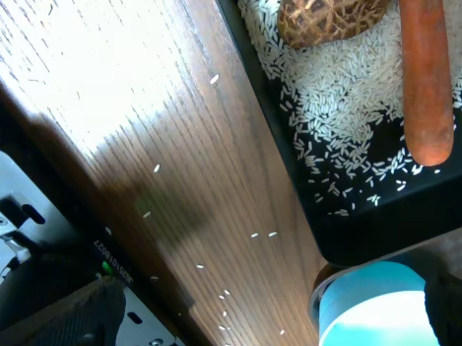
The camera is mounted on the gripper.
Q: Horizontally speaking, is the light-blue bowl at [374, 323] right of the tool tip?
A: Yes.
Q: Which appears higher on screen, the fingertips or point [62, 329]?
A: The fingertips.
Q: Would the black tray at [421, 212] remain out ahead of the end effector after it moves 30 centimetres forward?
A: No.
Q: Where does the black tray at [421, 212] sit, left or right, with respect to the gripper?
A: Right.
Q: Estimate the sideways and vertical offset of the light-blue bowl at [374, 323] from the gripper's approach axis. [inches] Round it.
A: Right: 4 inches, down: 8 inches.
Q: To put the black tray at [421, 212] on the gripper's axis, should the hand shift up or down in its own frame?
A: Down.
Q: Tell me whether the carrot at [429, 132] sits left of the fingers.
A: No.
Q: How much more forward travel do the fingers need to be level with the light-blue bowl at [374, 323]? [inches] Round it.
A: 6 inches.
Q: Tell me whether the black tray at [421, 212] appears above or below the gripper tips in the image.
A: Above.
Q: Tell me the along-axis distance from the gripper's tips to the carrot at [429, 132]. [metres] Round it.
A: 0.11 metres.
